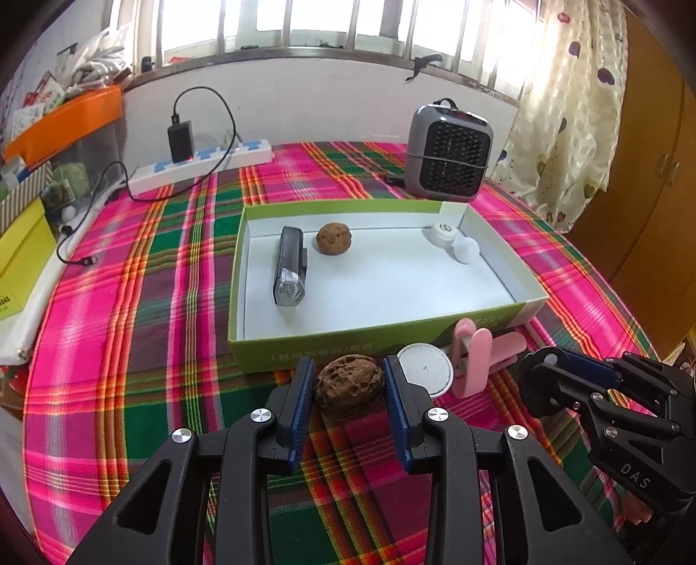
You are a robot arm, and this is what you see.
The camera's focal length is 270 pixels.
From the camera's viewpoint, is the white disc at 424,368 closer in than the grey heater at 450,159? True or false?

true

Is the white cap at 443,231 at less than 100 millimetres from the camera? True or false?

false

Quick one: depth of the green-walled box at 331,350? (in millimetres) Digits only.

150

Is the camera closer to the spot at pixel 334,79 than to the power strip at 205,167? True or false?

false

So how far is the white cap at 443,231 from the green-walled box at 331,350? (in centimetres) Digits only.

17.3

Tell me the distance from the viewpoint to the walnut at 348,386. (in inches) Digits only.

3.9

